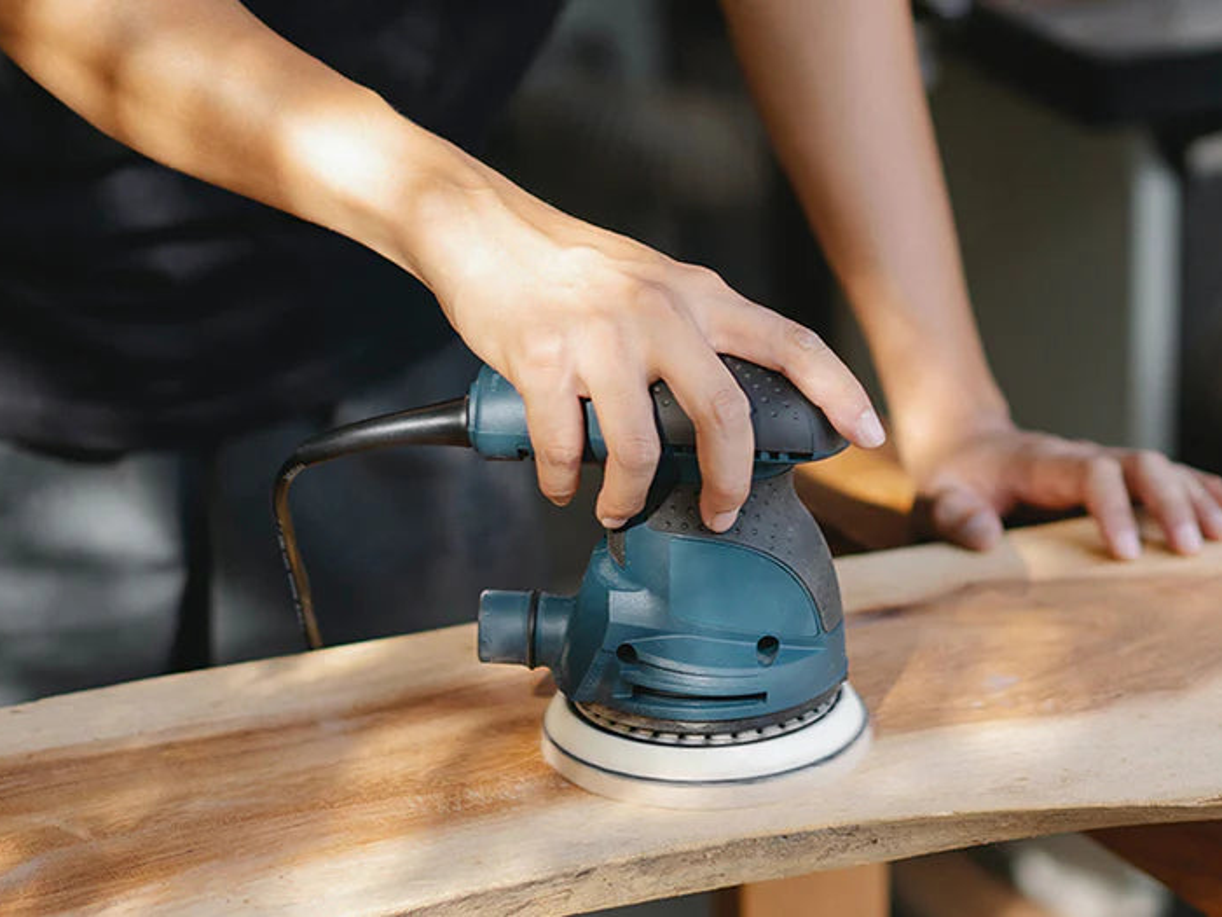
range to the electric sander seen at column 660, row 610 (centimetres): 141
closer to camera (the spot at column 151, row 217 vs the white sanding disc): white sanding disc
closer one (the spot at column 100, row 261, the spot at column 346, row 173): spot at column 346, row 173
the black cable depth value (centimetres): 146
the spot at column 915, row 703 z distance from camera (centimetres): 149
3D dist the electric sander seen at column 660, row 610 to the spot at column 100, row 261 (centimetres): 39
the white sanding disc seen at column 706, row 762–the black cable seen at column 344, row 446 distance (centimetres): 20
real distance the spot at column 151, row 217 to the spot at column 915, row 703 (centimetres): 42
